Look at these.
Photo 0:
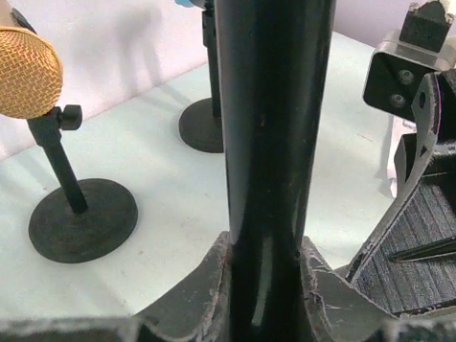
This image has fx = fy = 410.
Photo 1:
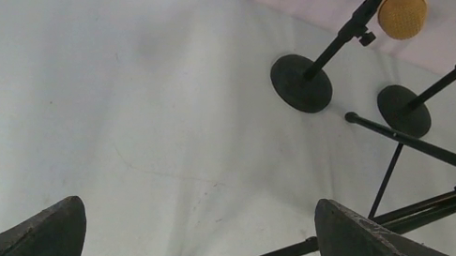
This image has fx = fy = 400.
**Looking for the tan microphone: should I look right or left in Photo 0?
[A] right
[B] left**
B

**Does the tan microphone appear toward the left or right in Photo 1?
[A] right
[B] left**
A

